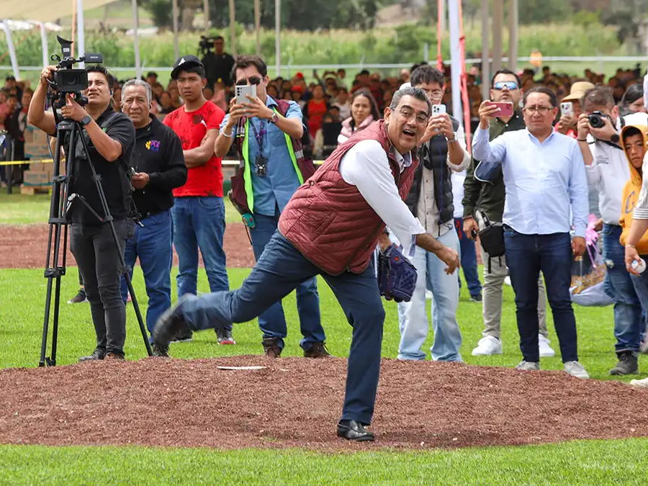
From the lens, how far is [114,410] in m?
14.1

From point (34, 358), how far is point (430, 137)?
4204mm

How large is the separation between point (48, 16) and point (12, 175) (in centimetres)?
404

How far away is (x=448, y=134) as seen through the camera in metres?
17.2

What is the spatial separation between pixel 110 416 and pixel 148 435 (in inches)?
28.1

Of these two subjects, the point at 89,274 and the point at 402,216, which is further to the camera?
the point at 89,274

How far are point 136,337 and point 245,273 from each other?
9.90 metres

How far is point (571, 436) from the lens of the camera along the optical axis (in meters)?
13.9

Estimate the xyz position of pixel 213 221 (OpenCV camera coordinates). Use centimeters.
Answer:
(-100, -20, 2092)

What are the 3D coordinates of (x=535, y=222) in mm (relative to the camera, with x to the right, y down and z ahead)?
(1639, -156, 17964)

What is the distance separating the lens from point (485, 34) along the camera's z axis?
44.4 m

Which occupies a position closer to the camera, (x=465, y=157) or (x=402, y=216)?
(x=402, y=216)

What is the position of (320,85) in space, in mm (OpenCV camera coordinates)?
(-95, -3786, 55524)

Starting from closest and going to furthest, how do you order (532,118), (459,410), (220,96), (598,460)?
(598,460)
(459,410)
(532,118)
(220,96)

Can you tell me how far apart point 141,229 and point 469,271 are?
8416 mm

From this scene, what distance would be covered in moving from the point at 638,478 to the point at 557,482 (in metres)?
0.45

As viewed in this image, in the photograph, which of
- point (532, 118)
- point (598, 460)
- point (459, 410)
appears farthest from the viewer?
point (532, 118)

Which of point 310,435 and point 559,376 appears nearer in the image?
point 310,435

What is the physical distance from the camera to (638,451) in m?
12.7

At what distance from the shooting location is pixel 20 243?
38533mm

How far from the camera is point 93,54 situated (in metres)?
16.7

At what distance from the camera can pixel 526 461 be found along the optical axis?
1221 centimetres

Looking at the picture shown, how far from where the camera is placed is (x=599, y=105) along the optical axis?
20.2 metres
